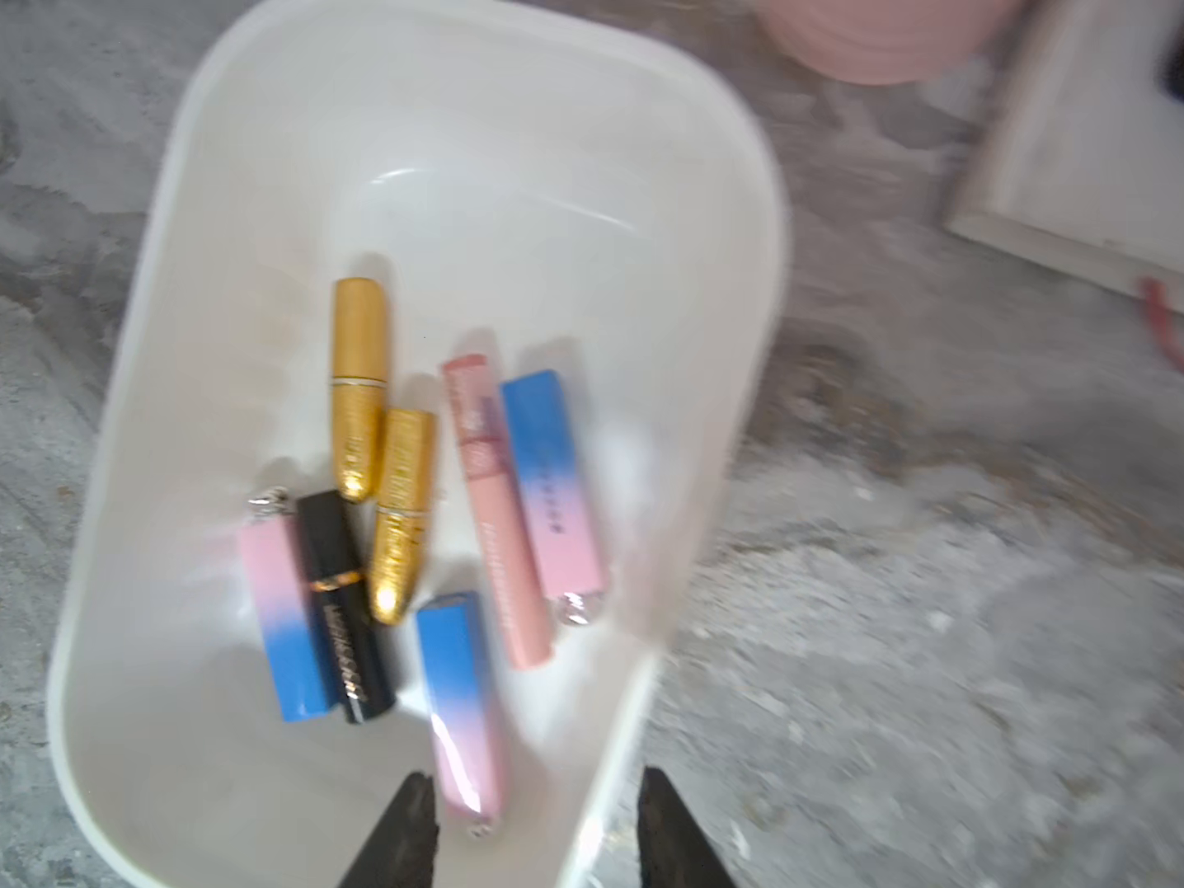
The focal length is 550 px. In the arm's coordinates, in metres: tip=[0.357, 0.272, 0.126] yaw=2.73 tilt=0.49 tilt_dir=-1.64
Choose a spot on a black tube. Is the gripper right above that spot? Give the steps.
Black tube: at (346, 608)
Spot straight below the gripper: (595, 637)
Offset right in the picture ~ -0.089 m
Offset up in the picture ~ 0.009 m
Picture right, in the arm's axes = (cos(yaw), sin(yaw)) = (cos(2.73), sin(2.73)) = (-0.916, 0.400)
Picture up, in the arm's axes = (-sin(yaw), cos(yaw)) = (-0.400, -0.916)
Move = offset right * picture right + offset up * picture up = -0.089 * (-0.916, 0.400) + 0.009 * (-0.400, -0.916) = (0.078, -0.044) m
Goal = tip + move = (0.357, 0.272) + (0.078, -0.044) = (0.435, 0.228) m
Length of the move = sqrt(0.078**2 + (-0.044)**2) = 0.090 m
Lined up (within 0.02 m)? 0.090 >= 0.02, so no
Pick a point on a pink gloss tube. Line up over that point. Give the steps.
Pink gloss tube: at (505, 514)
Spot straight below the gripper: (595, 637)
Offset right in the picture ~ -0.030 m
Offset up in the picture ~ 0.043 m
Picture right, in the arm's axes = (cos(yaw), sin(yaw)) = (cos(2.73), sin(2.73)) = (-0.916, 0.400)
Picture up, in the arm's axes = (-sin(yaw), cos(yaw)) = (-0.400, -0.916)
Move = offset right * picture right + offset up * picture up = -0.030 * (-0.916, 0.400) + 0.043 * (-0.400, -0.916) = (0.010, -0.051) m
Goal = tip + move = (0.357, 0.272) + (0.010, -0.051) = (0.367, 0.221) m
Length of the move = sqrt(0.010**2 + (-0.051)**2) = 0.052 m
Already lined up (within 0.02 m)? 0.052 >= 0.02, so no
